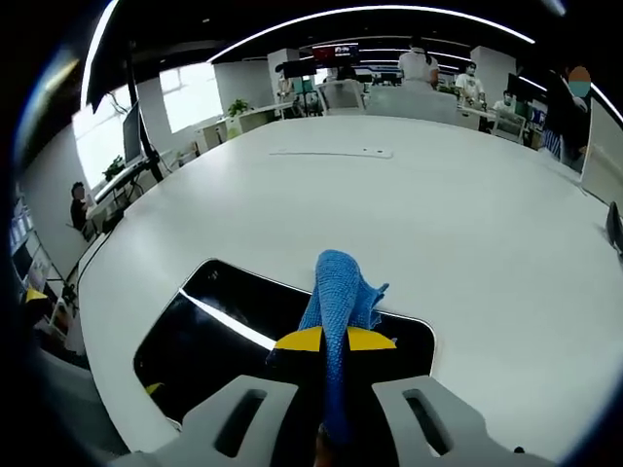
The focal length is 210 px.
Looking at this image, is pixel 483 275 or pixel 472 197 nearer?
pixel 483 275

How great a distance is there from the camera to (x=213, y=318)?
143mm

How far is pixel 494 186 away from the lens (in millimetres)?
260

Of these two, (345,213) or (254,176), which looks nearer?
(345,213)

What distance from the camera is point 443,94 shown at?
2.176 feet

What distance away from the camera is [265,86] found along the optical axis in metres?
4.867

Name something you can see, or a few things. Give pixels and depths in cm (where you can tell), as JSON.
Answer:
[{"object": "mirror", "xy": [224, 326]}, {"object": "cloth", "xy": [338, 297], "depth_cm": 10.9}]

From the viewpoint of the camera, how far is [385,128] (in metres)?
0.585

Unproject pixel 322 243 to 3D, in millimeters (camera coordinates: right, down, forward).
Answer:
(-1, 7, 204)

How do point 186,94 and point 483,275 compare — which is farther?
point 186,94

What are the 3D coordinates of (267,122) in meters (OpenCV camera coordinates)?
(-1.159, -2.340, 3.631)

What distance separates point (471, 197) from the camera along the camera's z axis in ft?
0.779

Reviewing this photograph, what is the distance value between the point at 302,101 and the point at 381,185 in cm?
402.2

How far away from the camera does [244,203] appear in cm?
29.3

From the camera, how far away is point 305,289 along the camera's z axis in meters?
0.163

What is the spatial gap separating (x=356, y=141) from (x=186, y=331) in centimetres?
51.5

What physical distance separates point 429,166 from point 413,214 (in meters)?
0.171

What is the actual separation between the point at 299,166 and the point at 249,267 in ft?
0.837
